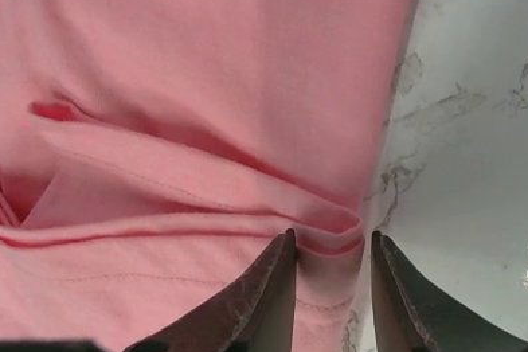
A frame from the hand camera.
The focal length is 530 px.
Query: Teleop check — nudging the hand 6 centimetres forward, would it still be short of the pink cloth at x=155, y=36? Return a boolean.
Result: False
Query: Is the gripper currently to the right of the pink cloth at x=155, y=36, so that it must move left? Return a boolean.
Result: True
